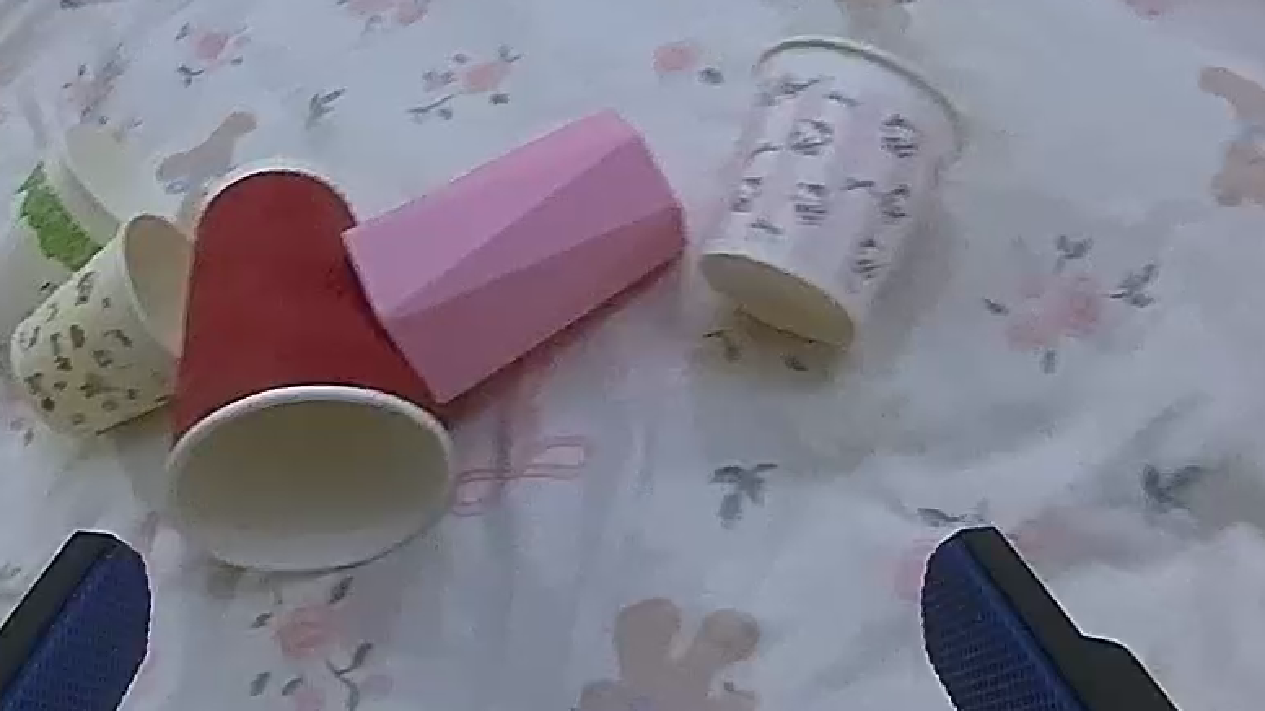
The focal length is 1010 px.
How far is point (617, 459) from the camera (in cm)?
29.6
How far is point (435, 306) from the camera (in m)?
0.292
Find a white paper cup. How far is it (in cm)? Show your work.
Location: (850, 145)
Endpoints: (743, 145), (912, 233)
Size in pixels = sqrt((912 - 743)**2 + (233 - 145)**2) = 191 px
Real size ~ 5.5 cm
Depth = focal length * real size / size in pixels = 1010 * 5.5 / 191 = 29.1 cm
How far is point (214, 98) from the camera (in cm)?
46.3
